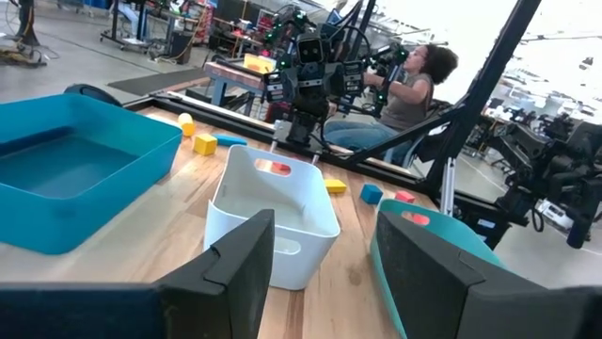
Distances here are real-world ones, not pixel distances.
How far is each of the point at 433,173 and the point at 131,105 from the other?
0.73 meters

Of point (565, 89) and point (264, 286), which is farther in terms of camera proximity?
point (565, 89)

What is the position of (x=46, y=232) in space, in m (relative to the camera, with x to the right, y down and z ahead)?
(-0.223, 0.052, 0.262)

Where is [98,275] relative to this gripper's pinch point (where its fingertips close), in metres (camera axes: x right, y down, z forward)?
(-0.196, 0.075, 0.164)

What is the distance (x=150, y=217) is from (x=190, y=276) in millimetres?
349

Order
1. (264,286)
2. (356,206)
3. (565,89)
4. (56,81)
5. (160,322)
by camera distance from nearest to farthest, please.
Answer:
(160,322), (264,286), (356,206), (56,81), (565,89)

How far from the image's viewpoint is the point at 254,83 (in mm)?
1654

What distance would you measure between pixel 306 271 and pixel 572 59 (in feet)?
14.39

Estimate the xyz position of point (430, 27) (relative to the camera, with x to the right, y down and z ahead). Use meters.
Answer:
(1.350, -1.531, 3.206)

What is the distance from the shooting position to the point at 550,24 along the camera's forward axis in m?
3.45

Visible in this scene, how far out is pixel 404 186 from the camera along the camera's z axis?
2.588 ft

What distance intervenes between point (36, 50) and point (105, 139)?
12.981 feet

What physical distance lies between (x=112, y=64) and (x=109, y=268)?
13.915 feet

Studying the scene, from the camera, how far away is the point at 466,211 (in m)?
0.79

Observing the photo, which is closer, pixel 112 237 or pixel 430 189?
pixel 112 237

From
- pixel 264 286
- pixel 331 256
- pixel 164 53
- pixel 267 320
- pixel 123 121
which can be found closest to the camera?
pixel 264 286

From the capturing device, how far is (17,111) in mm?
384

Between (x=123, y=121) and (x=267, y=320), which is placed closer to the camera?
(x=267, y=320)

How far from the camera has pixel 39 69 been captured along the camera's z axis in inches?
111.61

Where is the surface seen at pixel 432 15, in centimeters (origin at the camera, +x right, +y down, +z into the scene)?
(135.3, -164.0, 316.4)

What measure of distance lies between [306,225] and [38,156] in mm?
374

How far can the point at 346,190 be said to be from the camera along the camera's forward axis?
64.5 centimetres

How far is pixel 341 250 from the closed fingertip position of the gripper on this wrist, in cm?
34.1

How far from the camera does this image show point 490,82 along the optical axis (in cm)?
67.4

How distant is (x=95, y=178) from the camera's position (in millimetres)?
400

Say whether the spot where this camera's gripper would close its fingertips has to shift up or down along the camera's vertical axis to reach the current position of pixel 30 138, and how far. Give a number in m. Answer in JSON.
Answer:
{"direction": "up", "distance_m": 0.065}

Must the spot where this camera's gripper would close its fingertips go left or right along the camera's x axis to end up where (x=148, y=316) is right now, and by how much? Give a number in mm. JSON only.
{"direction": "left", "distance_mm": 28}
